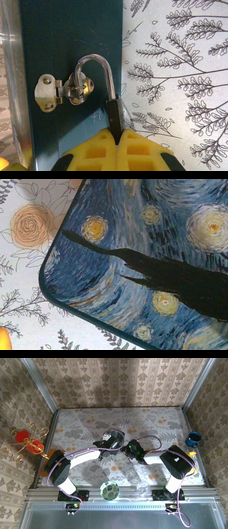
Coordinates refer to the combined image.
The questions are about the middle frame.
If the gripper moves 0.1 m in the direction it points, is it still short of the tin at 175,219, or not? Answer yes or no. no
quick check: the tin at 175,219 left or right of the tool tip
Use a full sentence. The side of the gripper that the tin at 175,219 is on is the right.
